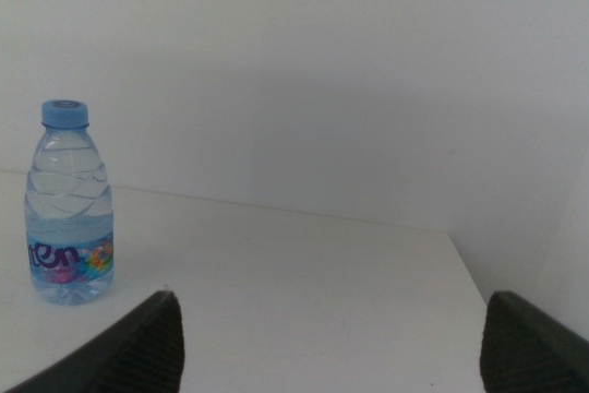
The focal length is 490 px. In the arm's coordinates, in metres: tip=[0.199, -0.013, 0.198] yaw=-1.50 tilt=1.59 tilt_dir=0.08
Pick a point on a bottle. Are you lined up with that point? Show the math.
Bottle: at (69, 213)
Where the gripper would land if it went straight down: below the picture
Error right in the picture ~ -0.182 m
Error up in the picture ~ 0.252 m
Picture right, in the arm's axes = (cos(yaw), sin(yaw)) = (cos(-1.50), sin(-1.50)) = (0.071, -0.997)
Picture up, in the arm's axes = (-sin(yaw), cos(yaw)) = (0.997, 0.071)
Move = error right * picture right + error up * picture up = -0.182 * (0.071, -0.997) + 0.252 * (0.997, 0.071) = (0.238, 0.199) m
Goal = tip + move = (0.199, -0.013) + (0.238, 0.199) = (0.437, 0.186) m
Length of the move = sqrt(0.238**2 + 0.199**2) = 0.310 m
Lined up (within 0.02 m)? 0.310 >= 0.02, so no
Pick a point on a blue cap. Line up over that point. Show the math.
Blue cap: at (63, 112)
Where the gripper would land if it went straight down: below the picture
Error right in the picture ~ -0.188 m
Error up in the picture ~ 0.262 m
Picture right, in the arm's axes = (cos(yaw), sin(yaw)) = (cos(-1.50), sin(-1.50)) = (0.071, -0.997)
Picture up, in the arm's axes = (-sin(yaw), cos(yaw)) = (0.997, 0.071)
Move = error right * picture right + error up * picture up = -0.188 * (0.071, -0.997) + 0.262 * (0.997, 0.071) = (0.248, 0.206) m
Goal = tip + move = (0.199, -0.013) + (0.248, 0.206) = (0.447, 0.193) m
Length of the move = sqrt(0.248**2 + 0.206**2) = 0.322 m
Lined up to begin with (within 0.02 m)? 0.322 >= 0.02, so no
